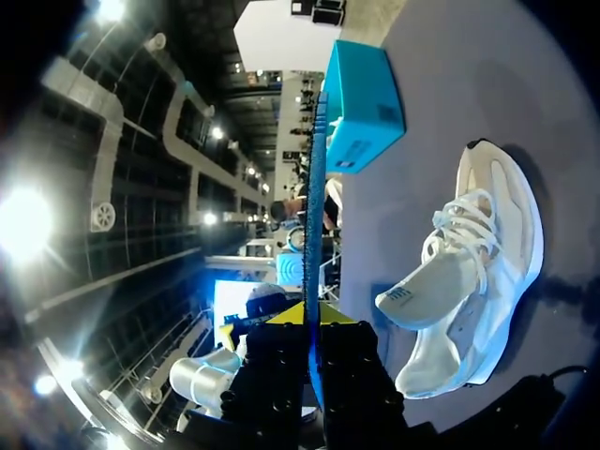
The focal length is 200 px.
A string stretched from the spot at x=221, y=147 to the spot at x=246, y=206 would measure 271 centimetres.
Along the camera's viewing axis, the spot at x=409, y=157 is 35 centimetres out.
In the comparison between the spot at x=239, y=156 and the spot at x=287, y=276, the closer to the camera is the spot at x=287, y=276.
